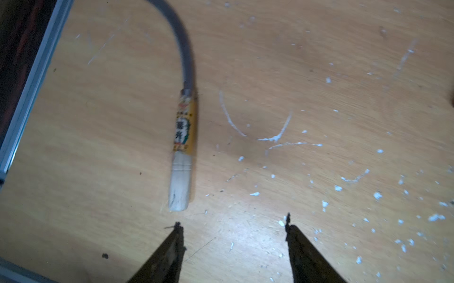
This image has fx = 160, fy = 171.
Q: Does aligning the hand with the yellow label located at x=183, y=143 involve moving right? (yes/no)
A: No.
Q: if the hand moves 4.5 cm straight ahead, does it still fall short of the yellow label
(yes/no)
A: Yes.
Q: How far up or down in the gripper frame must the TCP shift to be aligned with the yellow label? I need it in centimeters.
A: Up: 0.2 cm.
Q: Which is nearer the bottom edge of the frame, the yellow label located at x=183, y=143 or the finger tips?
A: The finger tips.
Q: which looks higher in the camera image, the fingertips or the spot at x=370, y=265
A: The fingertips.
